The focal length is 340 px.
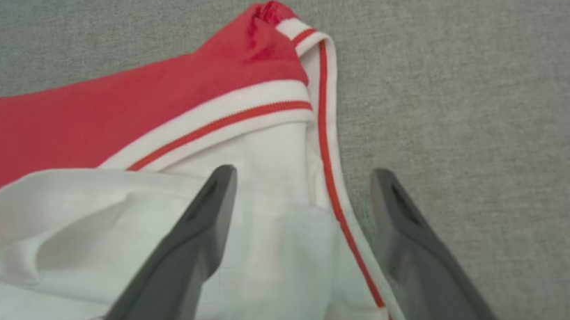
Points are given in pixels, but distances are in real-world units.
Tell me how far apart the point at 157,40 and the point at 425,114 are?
0.427ft

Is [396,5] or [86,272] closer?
[86,272]

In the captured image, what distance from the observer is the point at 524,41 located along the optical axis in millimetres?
135

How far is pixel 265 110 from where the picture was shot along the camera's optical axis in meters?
0.133

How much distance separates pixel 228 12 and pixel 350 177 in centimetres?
9.9

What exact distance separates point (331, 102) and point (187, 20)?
0.278 ft

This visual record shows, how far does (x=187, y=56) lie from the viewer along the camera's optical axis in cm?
16.0

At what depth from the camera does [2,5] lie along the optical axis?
0.660 feet

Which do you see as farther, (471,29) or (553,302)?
(471,29)

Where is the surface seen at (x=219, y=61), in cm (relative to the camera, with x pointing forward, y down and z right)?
(14.7, -4.2, -2.8)

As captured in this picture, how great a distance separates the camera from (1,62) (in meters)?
0.187

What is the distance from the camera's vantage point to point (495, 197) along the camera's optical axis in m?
0.125

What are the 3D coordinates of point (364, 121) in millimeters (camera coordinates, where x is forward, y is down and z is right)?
(140, -16, 33)

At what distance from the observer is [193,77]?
0.149 meters

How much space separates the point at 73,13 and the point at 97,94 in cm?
5.8

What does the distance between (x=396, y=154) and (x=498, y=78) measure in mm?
53

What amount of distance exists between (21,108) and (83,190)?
7.7 cm

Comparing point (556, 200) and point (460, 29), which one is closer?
point (556, 200)

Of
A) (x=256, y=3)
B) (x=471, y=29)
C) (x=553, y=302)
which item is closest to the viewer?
(x=553, y=302)

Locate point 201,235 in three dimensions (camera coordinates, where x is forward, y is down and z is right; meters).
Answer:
(0.080, 0.017, -0.019)

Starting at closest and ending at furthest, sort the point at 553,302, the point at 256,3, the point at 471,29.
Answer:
the point at 553,302
the point at 471,29
the point at 256,3

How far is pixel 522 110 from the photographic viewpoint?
0.129 meters

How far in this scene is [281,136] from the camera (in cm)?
13.3
